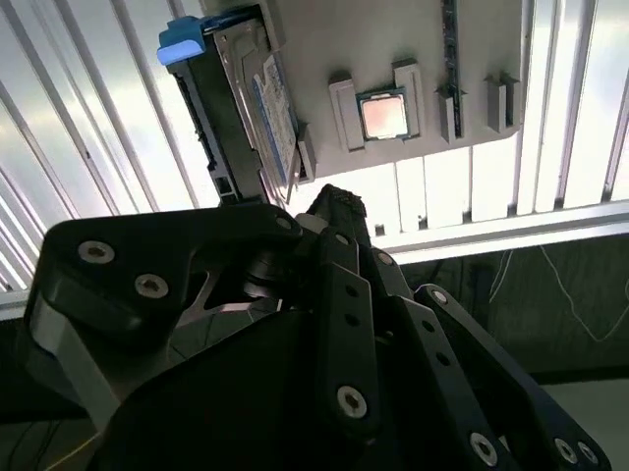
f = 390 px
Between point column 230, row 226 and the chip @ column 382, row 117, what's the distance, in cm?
That's roughly 22.3 cm.
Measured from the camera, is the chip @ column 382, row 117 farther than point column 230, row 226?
Yes
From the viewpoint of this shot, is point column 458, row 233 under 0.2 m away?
No
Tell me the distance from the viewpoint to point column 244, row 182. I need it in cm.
Roughly 17.2 cm.
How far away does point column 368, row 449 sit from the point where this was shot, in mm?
Approximately 64 mm.
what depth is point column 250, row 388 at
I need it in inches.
It's about 2.7 in away.
